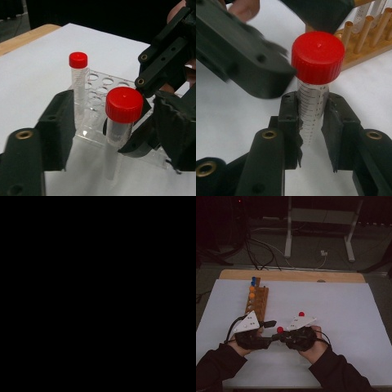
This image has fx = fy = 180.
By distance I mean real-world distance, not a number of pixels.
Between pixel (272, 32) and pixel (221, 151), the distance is 21.8 cm.
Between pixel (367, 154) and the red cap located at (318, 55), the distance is 3.8 cm.
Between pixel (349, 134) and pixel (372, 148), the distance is 1.2 cm.
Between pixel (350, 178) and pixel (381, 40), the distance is 21.0 cm.
